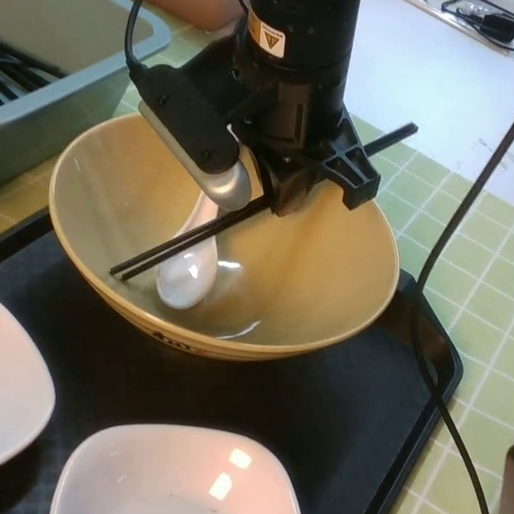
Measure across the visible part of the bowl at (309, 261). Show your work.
Physical size ~ 21.3 cm
Edges: (49, 193), (383, 311)
Size in the image = sqrt((383 - 49)**2 + (311 - 193)**2) = 354 px
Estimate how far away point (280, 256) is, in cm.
55.6
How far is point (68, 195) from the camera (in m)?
0.489
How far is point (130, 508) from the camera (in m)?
0.407
